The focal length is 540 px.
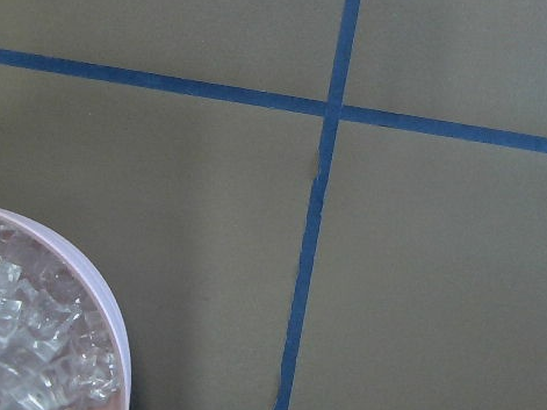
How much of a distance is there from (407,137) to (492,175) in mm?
63

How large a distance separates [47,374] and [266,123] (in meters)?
0.202

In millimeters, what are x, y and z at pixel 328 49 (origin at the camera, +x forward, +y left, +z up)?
(352, -36, 103)

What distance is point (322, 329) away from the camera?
14.67 inches

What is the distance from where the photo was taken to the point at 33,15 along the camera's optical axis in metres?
0.347

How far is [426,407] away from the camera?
379 millimetres

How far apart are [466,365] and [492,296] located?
0.166 feet

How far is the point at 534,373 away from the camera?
14.89 inches

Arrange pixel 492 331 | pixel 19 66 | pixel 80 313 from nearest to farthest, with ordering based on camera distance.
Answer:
pixel 80 313, pixel 19 66, pixel 492 331

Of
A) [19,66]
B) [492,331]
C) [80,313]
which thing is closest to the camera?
[80,313]

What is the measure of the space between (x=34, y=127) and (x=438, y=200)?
0.905ft

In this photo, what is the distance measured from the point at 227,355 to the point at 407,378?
0.124m

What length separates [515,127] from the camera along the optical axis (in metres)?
0.360

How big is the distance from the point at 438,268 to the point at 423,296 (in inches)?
0.85

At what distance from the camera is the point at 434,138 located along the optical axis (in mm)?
360

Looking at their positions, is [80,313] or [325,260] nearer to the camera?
[80,313]

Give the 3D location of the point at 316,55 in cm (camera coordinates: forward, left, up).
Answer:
(35.3, -2.8, 9.9)

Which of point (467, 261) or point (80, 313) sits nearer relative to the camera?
point (80, 313)

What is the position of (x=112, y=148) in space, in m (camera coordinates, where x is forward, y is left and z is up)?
(0.357, 0.109, 0.038)

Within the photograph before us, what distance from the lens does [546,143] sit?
36.1cm

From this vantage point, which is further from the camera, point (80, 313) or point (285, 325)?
point (285, 325)

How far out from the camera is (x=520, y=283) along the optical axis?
37.1 centimetres

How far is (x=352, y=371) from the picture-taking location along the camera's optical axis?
0.376 m
